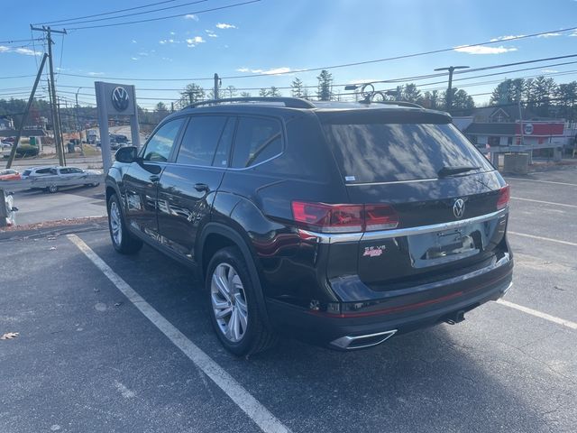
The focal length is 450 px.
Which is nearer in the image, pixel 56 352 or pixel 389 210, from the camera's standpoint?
pixel 389 210

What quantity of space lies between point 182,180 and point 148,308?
1355 millimetres

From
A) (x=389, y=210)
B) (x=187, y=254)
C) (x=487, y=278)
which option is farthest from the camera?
(x=187, y=254)

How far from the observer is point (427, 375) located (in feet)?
10.3

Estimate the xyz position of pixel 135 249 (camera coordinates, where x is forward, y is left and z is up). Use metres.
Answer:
(6.12, 2.09, -0.45)

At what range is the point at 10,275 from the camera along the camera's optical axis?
545cm

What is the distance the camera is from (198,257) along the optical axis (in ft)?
12.4

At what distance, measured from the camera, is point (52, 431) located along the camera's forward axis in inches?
102

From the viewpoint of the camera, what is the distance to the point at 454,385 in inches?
119

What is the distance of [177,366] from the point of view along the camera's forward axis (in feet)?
10.8

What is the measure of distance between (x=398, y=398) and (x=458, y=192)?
1.39 meters

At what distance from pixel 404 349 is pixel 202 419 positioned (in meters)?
1.66

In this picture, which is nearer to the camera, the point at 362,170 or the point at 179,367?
the point at 362,170

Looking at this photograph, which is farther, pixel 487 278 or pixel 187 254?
pixel 187 254

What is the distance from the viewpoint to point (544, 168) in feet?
66.9

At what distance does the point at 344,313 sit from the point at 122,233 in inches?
167

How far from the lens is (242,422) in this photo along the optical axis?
2.65 m

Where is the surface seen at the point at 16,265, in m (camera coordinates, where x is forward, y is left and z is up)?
(5.86, 3.56, -0.64)

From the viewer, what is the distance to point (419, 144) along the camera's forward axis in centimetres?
313

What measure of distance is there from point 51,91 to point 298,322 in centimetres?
4350

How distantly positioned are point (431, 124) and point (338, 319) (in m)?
1.70

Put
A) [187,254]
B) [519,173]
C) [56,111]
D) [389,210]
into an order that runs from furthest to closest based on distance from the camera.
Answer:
1. [56,111]
2. [519,173]
3. [187,254]
4. [389,210]

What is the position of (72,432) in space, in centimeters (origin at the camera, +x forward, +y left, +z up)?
(258, 124, -124)
